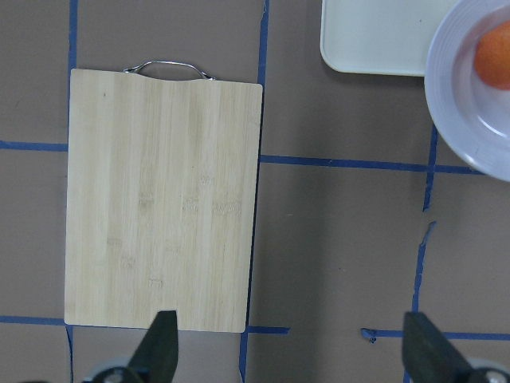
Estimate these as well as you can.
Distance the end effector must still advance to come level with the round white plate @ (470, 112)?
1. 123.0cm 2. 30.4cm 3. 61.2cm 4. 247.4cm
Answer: 2
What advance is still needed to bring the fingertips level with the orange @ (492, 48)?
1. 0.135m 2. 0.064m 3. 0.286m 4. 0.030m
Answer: 3
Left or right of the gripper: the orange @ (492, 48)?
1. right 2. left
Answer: 1
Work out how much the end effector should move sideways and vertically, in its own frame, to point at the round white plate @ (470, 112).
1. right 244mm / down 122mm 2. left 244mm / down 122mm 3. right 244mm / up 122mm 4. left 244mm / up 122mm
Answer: 3
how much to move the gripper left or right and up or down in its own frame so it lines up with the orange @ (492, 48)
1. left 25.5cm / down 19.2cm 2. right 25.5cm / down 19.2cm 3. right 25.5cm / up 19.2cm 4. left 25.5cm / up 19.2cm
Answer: 3
